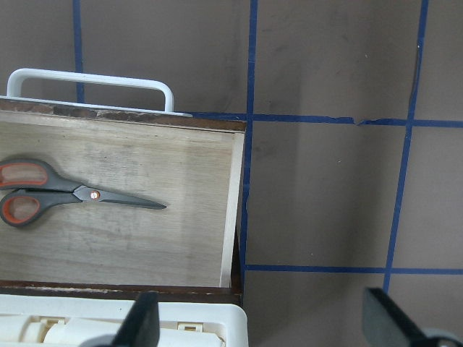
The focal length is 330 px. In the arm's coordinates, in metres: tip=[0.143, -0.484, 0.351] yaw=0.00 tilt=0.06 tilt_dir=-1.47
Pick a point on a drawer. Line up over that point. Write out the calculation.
Drawer: at (232, 210)
Going straight down, the gripper lands at: (240, 177)
Error right in the image ≈ -0.012 m
Error up in the image ≈ -0.014 m
Image right, in the arm's axes = (cos(yaw), sin(yaw)) = (cos(0.00), sin(0.00)) = (1.000, 0.000)
Image up, in the arm's axes = (-sin(yaw), cos(yaw)) = (0.000, 1.000)
Move = error right × image right + error up × image up = -0.012 × (1.000, 0.000) + (-0.014) × (0.000, 1.000) = (-0.012, -0.014) m
Goal = tip + move = (0.143, -0.484) + (-0.012, -0.014) = (0.131, -0.498) m
Length of the move = √((-0.012)² + (-0.014)²) = 0.018 m
Lined up before moving (within 0.02 m)? 0.018 < 0.02, so yes
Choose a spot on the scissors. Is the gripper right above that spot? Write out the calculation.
Scissors: at (64, 195)
Going straight down, the gripper lands at: (240, 177)
Error right in the image ≈ -0.197 m
Error up in the image ≈ 0.005 m (measured in the arm's xy plane; from this camera angle, the point appears below the landing spot)
Image right, in the arm's axes = (cos(yaw), sin(yaw)) = (cos(0.00), sin(0.00)) = (1.000, 0.000)
Image up, in the arm's axes = (-sin(yaw), cos(yaw)) = (0.000, 1.000)
Move = error right × image right + error up × image up = -0.197 × (1.000, 0.000) + 0.005 × (0.000, 1.000) = (-0.197, 0.005) m
Goal = tip + move = (0.143, -0.484) + (-0.197, 0.005) = (-0.054, -0.479) m
Length of the move = √((-0.197)² + 0.005²) = 0.197 m
Lined up (within 0.02 m)? 0.197 ≥ 0.02, so no
